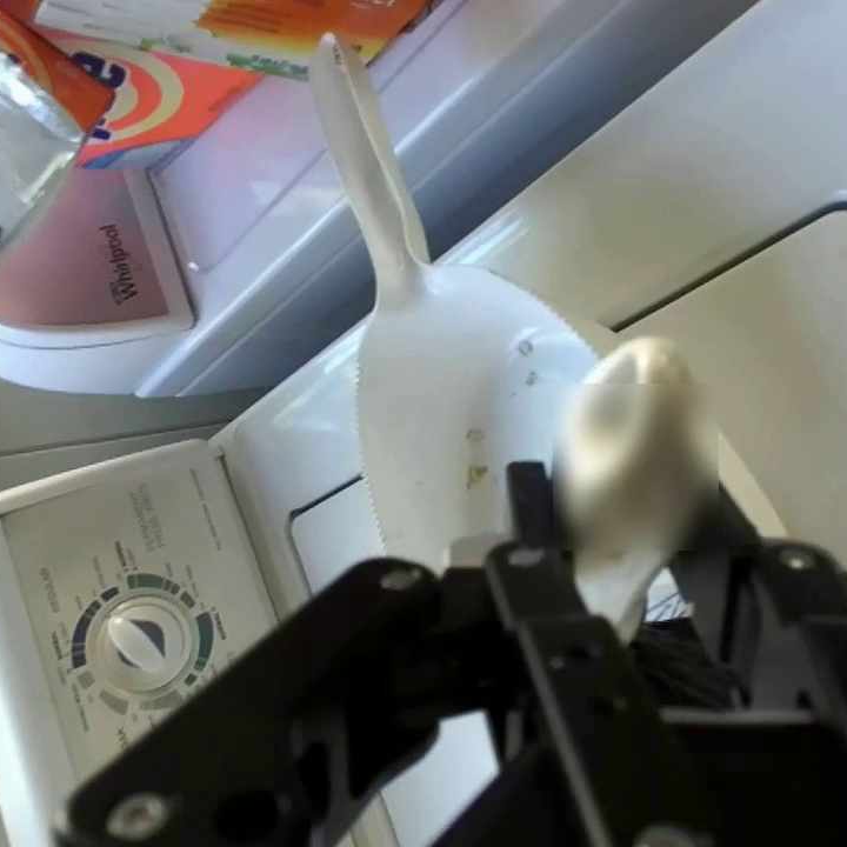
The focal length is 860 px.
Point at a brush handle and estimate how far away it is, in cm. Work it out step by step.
Location: (639, 447)
Edges: (556, 439), (693, 516)
Size in pixels = sqrt((693 - 556)^2 + (516 - 439)^2) = 157 px
True size: about 2.7 cm
Distance from the camera = focal length * true size / size in pixels = 860 * 2.7 / 157 = 14.8 cm
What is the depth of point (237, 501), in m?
0.654
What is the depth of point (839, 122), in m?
0.336
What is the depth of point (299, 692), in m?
0.096
